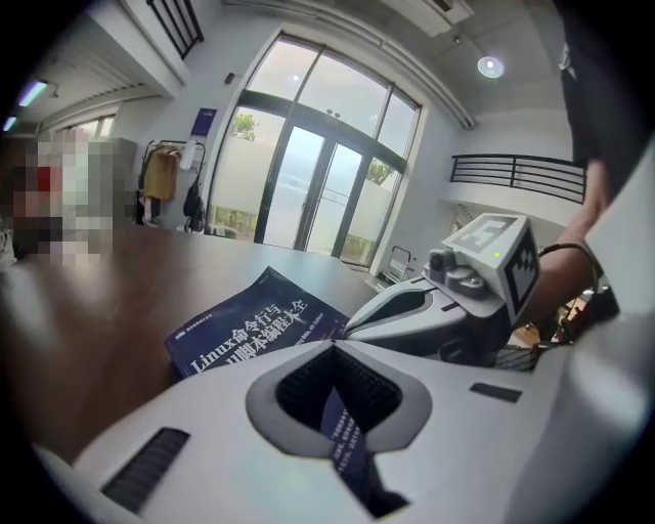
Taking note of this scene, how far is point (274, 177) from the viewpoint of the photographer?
2.374m

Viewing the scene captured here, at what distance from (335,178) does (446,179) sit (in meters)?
2.896

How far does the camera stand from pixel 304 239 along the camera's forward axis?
294.3cm

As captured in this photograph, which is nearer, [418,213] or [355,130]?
[355,130]

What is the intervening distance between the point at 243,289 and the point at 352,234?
306.0 centimetres

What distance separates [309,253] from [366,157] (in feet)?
9.517

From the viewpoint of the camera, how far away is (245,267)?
41.8 centimetres

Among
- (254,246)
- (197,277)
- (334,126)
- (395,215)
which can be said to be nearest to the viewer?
(197,277)

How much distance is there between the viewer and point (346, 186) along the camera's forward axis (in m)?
2.804

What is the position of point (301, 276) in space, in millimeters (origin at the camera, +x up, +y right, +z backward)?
(-42, -92, -484)

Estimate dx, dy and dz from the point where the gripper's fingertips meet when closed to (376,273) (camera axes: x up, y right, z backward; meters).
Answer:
(-0.180, 1.027, -3.322)

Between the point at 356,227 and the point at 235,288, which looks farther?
the point at 356,227

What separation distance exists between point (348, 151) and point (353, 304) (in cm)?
310.2

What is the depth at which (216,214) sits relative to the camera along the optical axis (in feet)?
7.535

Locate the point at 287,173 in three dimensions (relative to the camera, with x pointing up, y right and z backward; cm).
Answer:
(156.4, -75.3, -241.0)

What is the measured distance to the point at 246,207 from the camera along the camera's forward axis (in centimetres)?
242.4

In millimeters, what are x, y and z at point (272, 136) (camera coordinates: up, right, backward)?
(2149, -976, -2094)

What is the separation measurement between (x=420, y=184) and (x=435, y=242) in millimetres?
1560

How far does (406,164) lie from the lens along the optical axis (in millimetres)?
2910

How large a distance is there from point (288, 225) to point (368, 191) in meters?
1.781

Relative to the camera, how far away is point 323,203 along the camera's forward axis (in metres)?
2.799

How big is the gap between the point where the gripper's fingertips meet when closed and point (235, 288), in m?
0.298

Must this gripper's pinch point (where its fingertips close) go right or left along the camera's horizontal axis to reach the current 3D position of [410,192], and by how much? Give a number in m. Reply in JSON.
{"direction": "right", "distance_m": 1.707}

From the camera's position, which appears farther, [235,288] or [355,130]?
[355,130]

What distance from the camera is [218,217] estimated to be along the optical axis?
91.70 inches

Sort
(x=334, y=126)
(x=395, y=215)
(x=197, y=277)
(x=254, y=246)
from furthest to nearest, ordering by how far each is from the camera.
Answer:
(x=395, y=215) → (x=334, y=126) → (x=254, y=246) → (x=197, y=277)
